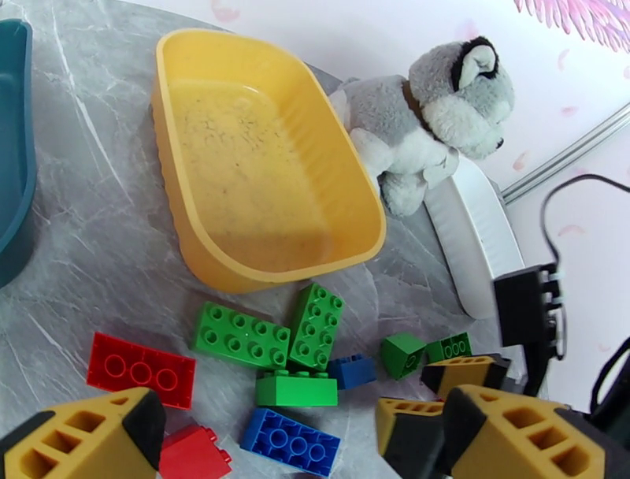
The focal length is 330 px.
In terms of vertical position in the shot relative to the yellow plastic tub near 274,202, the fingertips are further down.
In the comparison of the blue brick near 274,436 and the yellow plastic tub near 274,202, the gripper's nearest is the blue brick.
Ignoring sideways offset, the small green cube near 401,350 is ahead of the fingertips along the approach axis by 143 mm.
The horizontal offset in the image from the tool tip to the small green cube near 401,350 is 82 mm to the right.
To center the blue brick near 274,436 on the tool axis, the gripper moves 23 mm to the left and 114 mm down.
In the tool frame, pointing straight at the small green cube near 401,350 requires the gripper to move down.
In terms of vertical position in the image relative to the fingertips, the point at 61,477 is further down.
